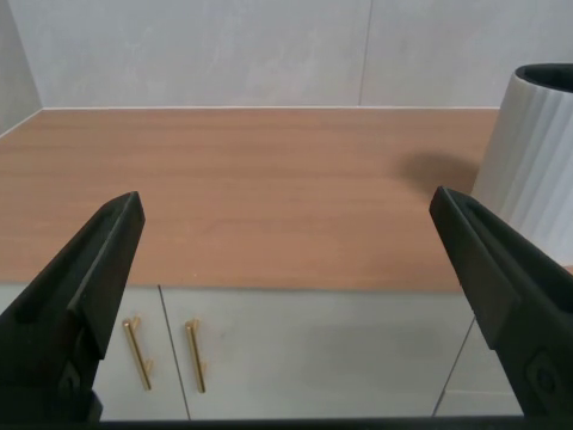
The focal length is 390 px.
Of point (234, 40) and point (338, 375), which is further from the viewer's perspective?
point (234, 40)

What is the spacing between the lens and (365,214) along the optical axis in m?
0.56

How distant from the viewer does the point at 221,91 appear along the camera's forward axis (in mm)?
936

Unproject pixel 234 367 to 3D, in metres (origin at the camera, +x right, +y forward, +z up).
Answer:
(-0.077, 0.569, -0.226)

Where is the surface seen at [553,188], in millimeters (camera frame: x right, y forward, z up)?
(279, 423, 28)

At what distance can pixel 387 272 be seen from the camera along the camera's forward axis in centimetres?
45.9

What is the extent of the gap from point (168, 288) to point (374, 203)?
0.32 meters

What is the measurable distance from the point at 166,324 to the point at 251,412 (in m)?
0.26

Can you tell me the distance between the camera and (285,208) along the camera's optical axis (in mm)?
570

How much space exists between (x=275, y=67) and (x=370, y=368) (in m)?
0.67

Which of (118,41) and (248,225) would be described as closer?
(248,225)

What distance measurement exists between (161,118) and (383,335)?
2.201ft

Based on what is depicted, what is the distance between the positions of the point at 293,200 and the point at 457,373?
1.141 ft

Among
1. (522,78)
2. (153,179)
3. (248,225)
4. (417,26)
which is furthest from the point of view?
(417,26)

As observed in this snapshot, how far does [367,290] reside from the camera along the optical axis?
452 millimetres

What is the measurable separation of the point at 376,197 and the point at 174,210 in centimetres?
30.2

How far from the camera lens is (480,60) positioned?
0.90m

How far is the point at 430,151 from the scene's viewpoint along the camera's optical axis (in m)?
0.75

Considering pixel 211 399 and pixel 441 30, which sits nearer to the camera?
pixel 211 399

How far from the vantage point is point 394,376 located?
580 millimetres

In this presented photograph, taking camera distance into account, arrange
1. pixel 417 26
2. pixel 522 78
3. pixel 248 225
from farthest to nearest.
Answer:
pixel 417 26, pixel 248 225, pixel 522 78

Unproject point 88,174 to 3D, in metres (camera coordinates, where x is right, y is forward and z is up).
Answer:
(-0.342, 0.652, 0.070)

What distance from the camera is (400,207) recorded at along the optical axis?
0.58m
